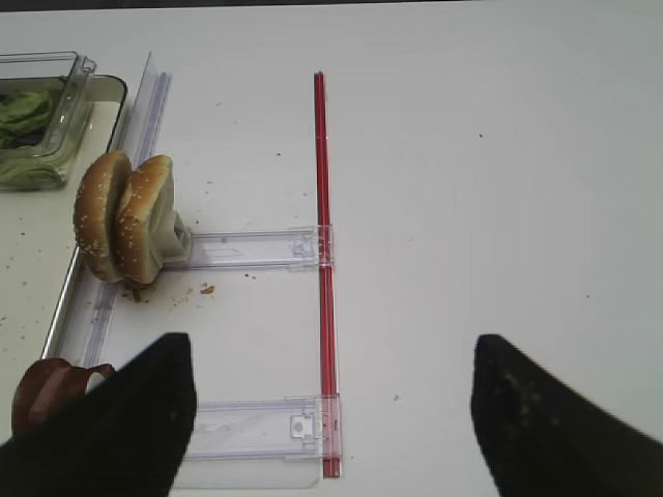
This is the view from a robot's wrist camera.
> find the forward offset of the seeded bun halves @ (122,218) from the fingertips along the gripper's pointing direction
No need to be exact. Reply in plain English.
Depth-wise, along the approach, the seeded bun halves @ (122,218) lie in front of the fingers by 21 cm.
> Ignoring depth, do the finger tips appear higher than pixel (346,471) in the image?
Yes.
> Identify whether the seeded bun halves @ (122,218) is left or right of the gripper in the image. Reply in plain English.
From the hand's current position, the seeded bun halves @ (122,218) are to the left.
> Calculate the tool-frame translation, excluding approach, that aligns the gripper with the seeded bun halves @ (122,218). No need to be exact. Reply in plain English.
In the gripper's frame, pointing the fingers straight at the seeded bun halves @ (122,218) calls for a shift of 13 cm to the left and 4 cm down.
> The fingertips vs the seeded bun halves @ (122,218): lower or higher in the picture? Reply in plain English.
In the picture, the fingertips appear lower than the seeded bun halves @ (122,218).
